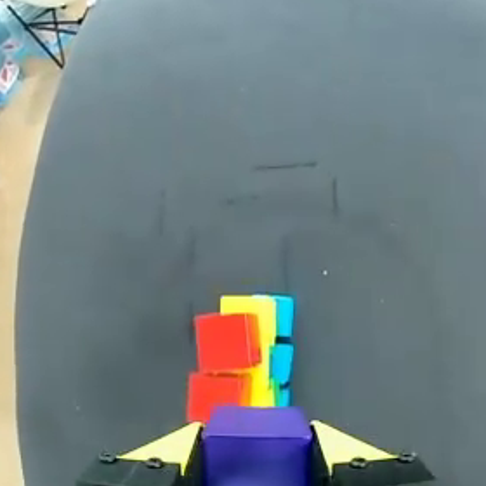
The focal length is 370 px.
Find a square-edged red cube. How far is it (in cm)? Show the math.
Position in the image: (228, 346)
Edges: (196, 344), (258, 339)
Apparent span = √((258 − 196)² + (344 − 339)²) = 62 px
Physical span ≈ 3.4 cm
Distance = focal length × physical span ÷ apparent span = 370 × 3.4 ÷ 62 = 20.3 cm
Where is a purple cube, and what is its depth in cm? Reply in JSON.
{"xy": [256, 446], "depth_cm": 9.7}
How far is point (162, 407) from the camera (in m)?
0.312
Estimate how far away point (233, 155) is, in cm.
33.2
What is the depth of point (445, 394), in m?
0.275
